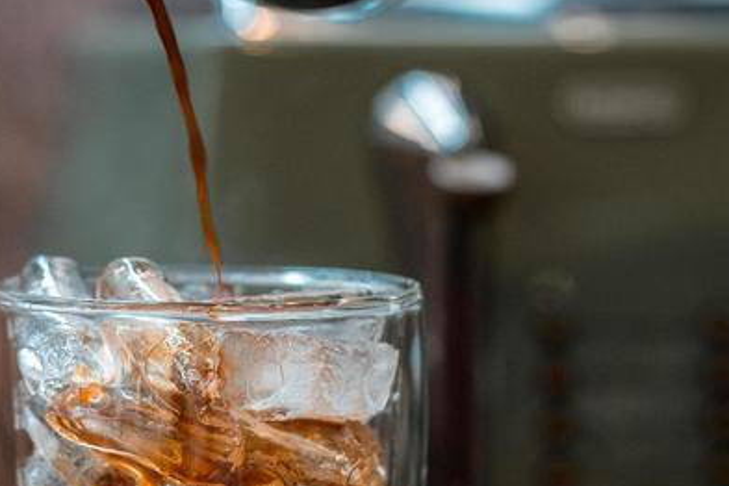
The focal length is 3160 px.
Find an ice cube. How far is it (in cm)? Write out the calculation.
Pixel: (308, 373)
Endpoints: (221, 370), (394, 377)
Span in the image = sqrt((394 - 221)**2 + (377 - 370)**2) = 173 px
True span ~ 3.1 cm
Distance = focal length * true span / span in the image = 3160 * 3.1 / 173 = 56.6 cm
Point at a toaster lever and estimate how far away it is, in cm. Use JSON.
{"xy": [442, 247], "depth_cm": 76.6}
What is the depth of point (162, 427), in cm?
55.2
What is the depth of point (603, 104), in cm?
80.3
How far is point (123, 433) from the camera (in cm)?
55.5
